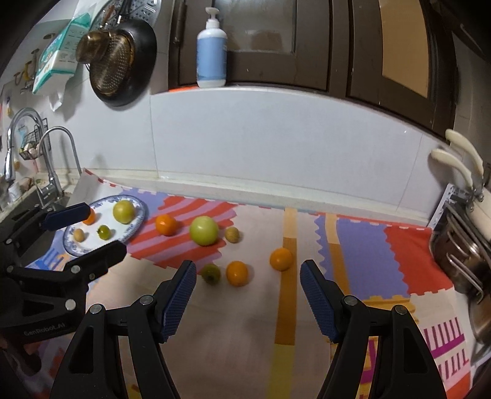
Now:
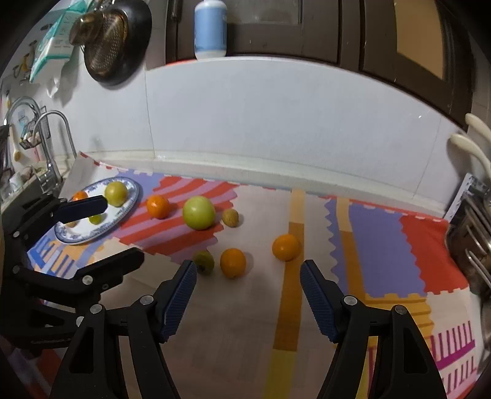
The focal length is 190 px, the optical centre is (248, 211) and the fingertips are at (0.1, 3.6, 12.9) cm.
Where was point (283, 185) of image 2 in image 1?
[277, 204]
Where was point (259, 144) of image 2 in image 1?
[255, 168]
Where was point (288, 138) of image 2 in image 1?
[281, 163]
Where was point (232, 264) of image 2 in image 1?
[236, 275]
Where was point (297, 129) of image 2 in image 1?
[289, 154]
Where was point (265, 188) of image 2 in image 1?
[261, 208]
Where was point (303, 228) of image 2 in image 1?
[296, 242]
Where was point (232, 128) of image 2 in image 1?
[231, 153]
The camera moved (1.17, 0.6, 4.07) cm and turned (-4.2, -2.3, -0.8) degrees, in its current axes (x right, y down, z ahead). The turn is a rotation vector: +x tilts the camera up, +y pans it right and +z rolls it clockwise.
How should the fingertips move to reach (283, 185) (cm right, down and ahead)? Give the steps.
In image 1: (277, 204)
Lens distortion: small
Corrected for the turn = (277, 204) rotated by (4.2, 2.3, 0.8) degrees = (285, 190)
Disparity in y = 190 - 185 = 5 px, too small to triangulate
Depth by eye: about 34.6 cm
Right of the camera = (x - centre x) * depth / focal length = (283 - 248) * 34.6 / 190 = 6.4 cm
Down from the camera = (y - centre y) * depth / focal length = (185 - 211) * 34.6 / 190 = -4.7 cm
Offset = (right, down, depth) - fingertips = (6.4, -4.7, 34.6) - (0.1, 3.6, 12.9) = (6.3, -8.3, 21.7) cm
If I closed now, would that point be between the fingertips? no
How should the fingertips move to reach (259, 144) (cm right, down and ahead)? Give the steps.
In image 1: (255, 168)
Lens distortion: small
Corrected for the turn = (255, 168) rotated by (4.2, 2.3, 0.8) degrees = (264, 153)
Disparity in y = 153 - 144 = 9 px, too small to triangulate
Depth by eye: about 32.5 cm
Right of the camera: about 2.0 cm
Down from the camera: about -12.0 cm
Offset = (right, down, depth) - fingertips = (2.0, -12.0, 32.5) - (0.1, 3.6, 12.9) = (1.9, -15.6, 19.6) cm
If I closed now, would that point be between the fingertips? no
